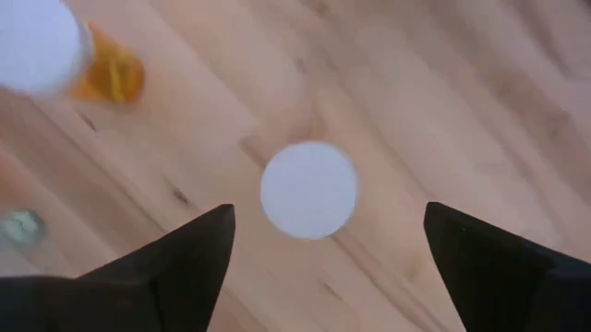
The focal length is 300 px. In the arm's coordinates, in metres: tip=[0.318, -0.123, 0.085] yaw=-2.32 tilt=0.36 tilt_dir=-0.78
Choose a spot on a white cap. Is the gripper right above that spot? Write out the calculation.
White cap: at (309, 188)
Where the gripper would land: (319, 207)
Offset right in the picture ≈ -0.005 m
Offset up in the picture ≈ 0.008 m
Picture right, in the arm's axes = (cos(yaw), sin(yaw)) = (cos(-2.32), sin(-2.32)) = (-0.681, -0.732)
Picture up, in the arm's axes = (-sin(yaw), cos(yaw)) = (0.732, -0.681)
Move = offset right × picture right + offset up × picture up = -0.005 × (-0.681, -0.732) + 0.008 × (0.732, -0.681) = (0.009, -0.002) m
Target = tip + move = (0.318, -0.123) + (0.009, -0.002) = (0.327, -0.125) m
Length of the move = √(0.009² + (-0.002)²) = 0.009 m
Lined up (within 0.02 m)? 0.009 < 0.02, so yes
